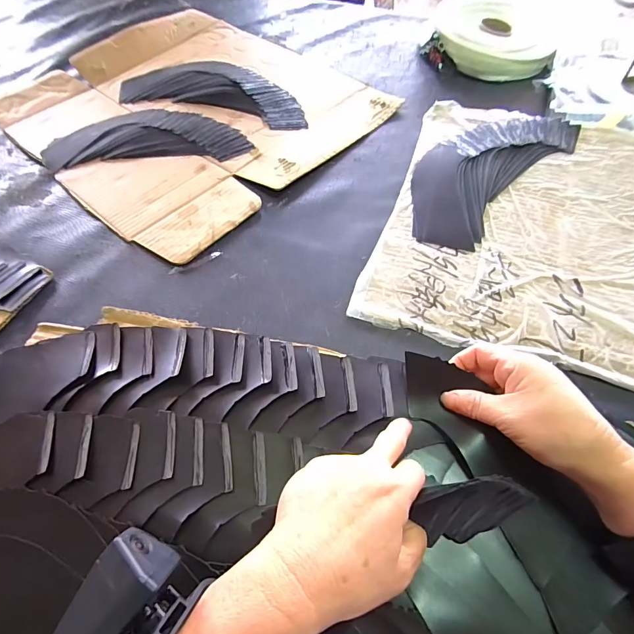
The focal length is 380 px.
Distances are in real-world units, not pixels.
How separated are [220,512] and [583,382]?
0.309 m

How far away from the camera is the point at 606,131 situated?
1.557 ft

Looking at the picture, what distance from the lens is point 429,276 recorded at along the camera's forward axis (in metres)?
0.375

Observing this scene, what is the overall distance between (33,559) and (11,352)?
187 mm

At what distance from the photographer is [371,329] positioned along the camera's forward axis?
349mm

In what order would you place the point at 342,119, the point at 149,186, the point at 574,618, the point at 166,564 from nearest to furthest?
the point at 166,564 < the point at 574,618 < the point at 149,186 < the point at 342,119

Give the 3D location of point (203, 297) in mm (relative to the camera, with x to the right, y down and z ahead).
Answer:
(-111, -17, 370)

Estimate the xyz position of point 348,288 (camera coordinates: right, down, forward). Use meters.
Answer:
(0.031, -0.025, 0.372)

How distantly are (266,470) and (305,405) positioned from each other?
0.056 meters

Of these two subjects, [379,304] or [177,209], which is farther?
[177,209]

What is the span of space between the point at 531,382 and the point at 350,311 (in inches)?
6.42

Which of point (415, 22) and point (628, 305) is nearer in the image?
point (628, 305)

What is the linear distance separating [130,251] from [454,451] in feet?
1.224

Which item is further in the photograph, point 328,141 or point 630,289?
point 328,141

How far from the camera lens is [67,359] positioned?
12.43 inches

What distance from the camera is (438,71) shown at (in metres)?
0.600

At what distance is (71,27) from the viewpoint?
73.8 cm

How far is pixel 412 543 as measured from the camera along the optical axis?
0.199 metres

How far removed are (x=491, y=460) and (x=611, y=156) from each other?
1.351ft

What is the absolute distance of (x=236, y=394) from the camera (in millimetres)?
292

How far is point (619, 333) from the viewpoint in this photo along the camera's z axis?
1.127 feet

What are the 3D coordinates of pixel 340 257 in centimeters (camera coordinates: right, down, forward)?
(2.4, -5.9, 39.7)

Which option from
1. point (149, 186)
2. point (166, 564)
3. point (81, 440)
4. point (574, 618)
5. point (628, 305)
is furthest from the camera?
point (149, 186)
